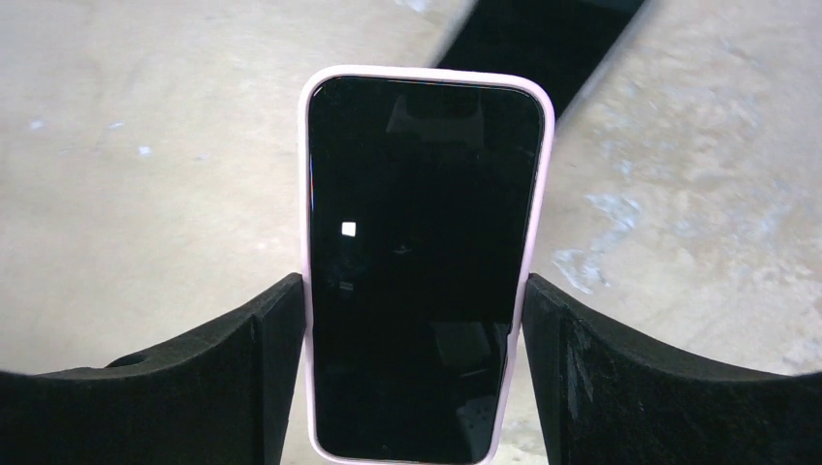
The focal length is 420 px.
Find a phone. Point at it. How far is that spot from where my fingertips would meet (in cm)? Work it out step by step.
Where the fingertips would meet: at (414, 282), depth ≈ 15.0 cm
Phone: at (426, 139), depth ≈ 12.3 cm
Forward = object depth - fingertip depth = 12.3 - 15.0 = -2.7 cm
Right of the fingertips ≈ 0.4 cm
Down from the fingertips ≈ -4.4 cm
Total distance = sqrt(forward^2 + right^2 + down^2) = sqrt((-2.7)^2 + 0.4^2 + (-4.4)^2) = 5.2 cm
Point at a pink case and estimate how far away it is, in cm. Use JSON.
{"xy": [429, 75], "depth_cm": 11.8}
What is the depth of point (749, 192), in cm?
22.1
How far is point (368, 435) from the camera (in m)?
0.159
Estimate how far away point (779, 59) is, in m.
0.204
